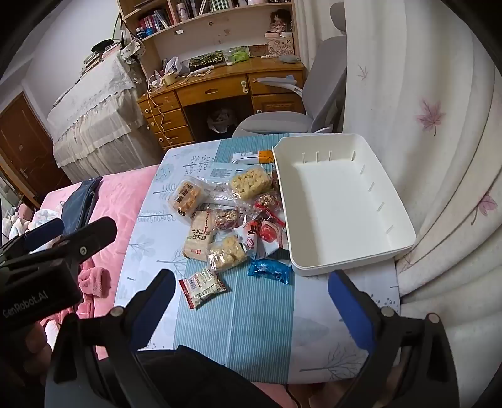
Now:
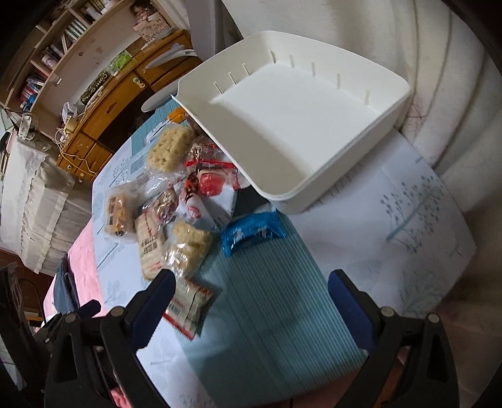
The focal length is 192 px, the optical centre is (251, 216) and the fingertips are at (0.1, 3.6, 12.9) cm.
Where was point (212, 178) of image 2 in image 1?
[270, 231]
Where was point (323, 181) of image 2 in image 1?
[326, 269]
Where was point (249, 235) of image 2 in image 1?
[268, 271]
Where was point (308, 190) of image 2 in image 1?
[315, 270]
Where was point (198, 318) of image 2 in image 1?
[205, 298]
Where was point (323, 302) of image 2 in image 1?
[283, 333]
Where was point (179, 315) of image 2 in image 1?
[194, 290]
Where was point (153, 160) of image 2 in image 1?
[236, 185]
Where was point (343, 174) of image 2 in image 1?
[339, 269]
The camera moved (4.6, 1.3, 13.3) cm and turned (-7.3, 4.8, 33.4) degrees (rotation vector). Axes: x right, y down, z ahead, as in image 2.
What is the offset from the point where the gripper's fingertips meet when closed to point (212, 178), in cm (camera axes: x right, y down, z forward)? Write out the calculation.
In image 1: (270, 231)
Lens distortion: small
With the camera's turn undone = (270, 231) rotated by (7.3, -4.8, -33.4) degrees = (253, 200)
Disparity in x = 253 − 212 = 41 px
Pixels from centre = 253 − 251 = 2 px
Depth = (focal length × move right − pixels from centre × move ahead) ÷ disparity = (192 × 4.6 − 2 × 13.3) ÷ 41 = (883.2 − 26.6) ÷ 41 = 856.6 ÷ 41 = 20.9 cm
Right of the camera ≈ -4.4 cm
Down from the camera ≈ -4.2 cm
From the fingertips = (right, down, depth) − fingertips = (-4.4, -4.2, 20.9) − (0.1, 3.6, 12.9) = (-4.5, -7.8, 8.0) cm
Between the fingers? no
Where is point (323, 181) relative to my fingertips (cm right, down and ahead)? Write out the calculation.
In image 1: (326, 269)
Lens distortion: too large to triangulate
Estimated depth ≈ 17.5 cm
Right of the camera ≈ 6.9 cm
Down from the camera ≈ -3.4 cm
From the fingertips = (right, down, depth) − fingertips = (6.9, -3.4, 17.5) − (0.1, 3.6, 12.9) = (6.8, -7.0, 4.6) cm
Between the fingers? no
